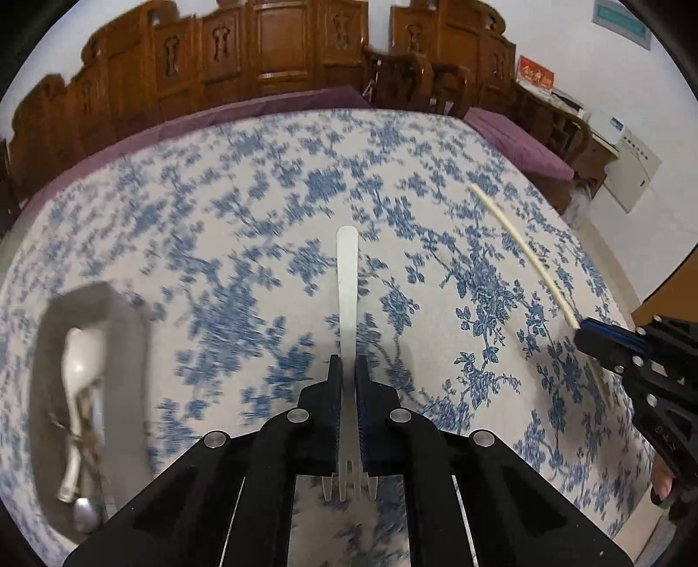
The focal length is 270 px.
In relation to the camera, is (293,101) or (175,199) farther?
(293,101)

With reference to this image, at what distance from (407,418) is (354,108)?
0.957 metres

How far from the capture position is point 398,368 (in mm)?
186

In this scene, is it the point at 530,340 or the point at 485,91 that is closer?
the point at 530,340

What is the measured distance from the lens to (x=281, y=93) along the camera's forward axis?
32.55 inches

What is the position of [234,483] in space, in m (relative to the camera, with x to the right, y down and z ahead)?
(-0.035, 0.057, 0.062)

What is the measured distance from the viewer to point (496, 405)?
0.172 metres

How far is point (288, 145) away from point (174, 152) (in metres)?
0.221

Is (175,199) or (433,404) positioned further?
(175,199)

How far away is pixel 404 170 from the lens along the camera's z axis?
329 mm

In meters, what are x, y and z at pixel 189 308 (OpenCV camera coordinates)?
(-0.136, 0.010, 0.200)

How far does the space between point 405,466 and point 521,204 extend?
1.306 feet

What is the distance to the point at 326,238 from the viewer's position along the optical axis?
250mm

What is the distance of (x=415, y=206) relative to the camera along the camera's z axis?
0.937 ft

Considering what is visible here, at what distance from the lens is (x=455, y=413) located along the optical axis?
0.169 metres

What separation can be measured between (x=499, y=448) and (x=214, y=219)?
0.302 metres

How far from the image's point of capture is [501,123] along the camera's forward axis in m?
0.839

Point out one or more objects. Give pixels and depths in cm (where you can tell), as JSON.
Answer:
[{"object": "blue floral cloth", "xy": [244, 210], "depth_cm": 26.7}, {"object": "white fork", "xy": [348, 279]}, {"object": "chopstick", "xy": [520, 240]}, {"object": "white spoon", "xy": [80, 353]}, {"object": "grey utensil tray", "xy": [126, 332], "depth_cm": 14.9}]
